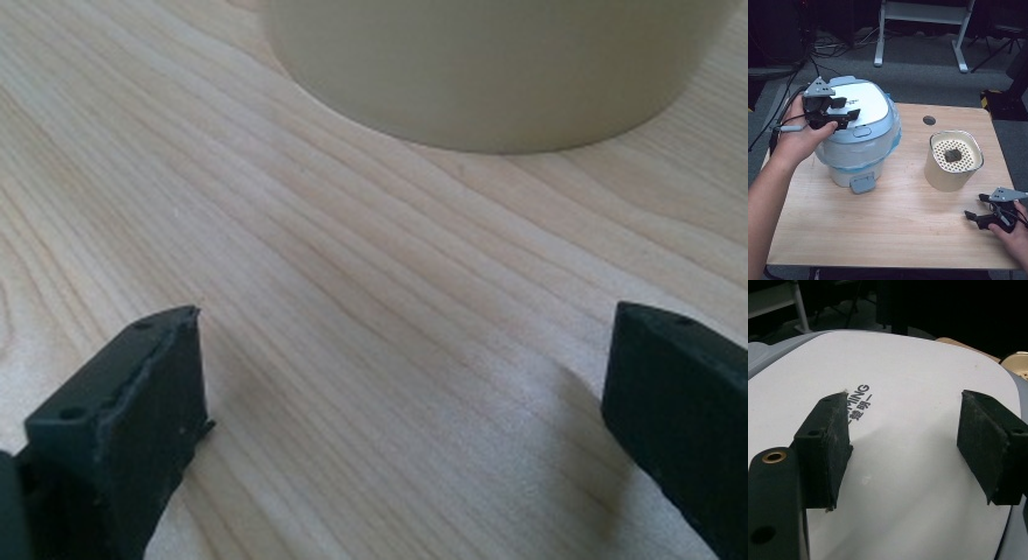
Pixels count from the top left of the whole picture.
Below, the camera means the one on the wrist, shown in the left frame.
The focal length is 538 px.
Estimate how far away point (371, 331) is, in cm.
11.1
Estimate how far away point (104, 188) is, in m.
0.130
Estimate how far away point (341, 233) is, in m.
0.124
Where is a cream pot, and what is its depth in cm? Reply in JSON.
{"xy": [502, 68], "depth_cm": 11.4}
